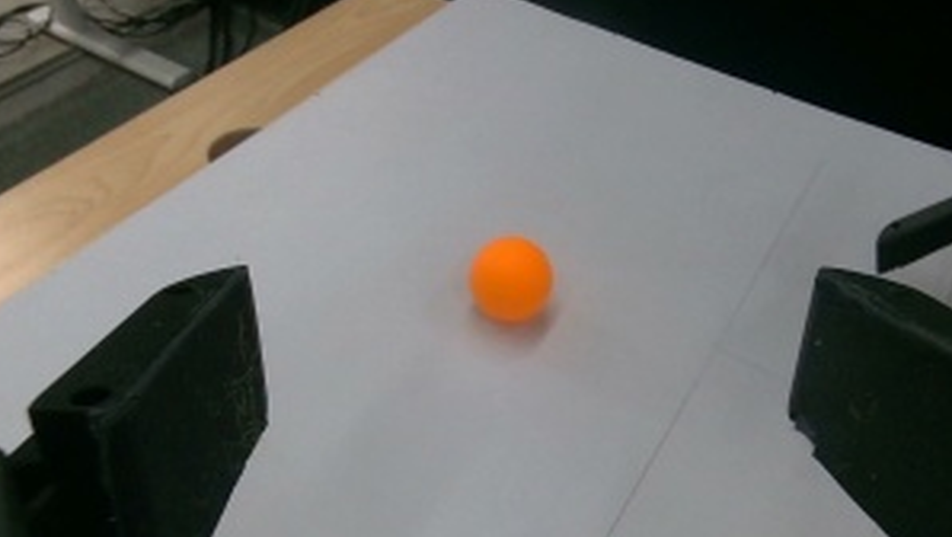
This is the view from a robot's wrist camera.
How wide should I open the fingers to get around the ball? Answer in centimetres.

3.7 centimeters.

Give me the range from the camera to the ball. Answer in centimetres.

31.6 centimeters.

